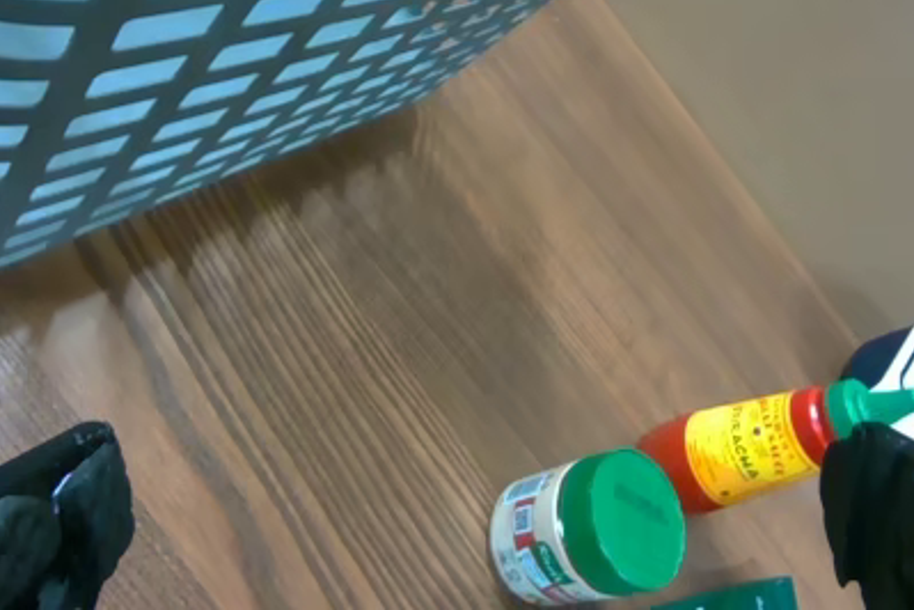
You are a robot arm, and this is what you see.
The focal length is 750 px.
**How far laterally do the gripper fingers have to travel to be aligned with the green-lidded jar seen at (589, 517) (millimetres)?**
Right: 48 millimetres

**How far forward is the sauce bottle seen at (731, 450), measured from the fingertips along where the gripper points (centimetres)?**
~26.1 centimetres

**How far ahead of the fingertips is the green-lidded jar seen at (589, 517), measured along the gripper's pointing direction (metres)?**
~0.175 metres

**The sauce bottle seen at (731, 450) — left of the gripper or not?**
No

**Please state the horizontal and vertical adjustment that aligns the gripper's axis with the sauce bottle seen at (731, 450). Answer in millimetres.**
Right: 145 millimetres and down: 257 millimetres

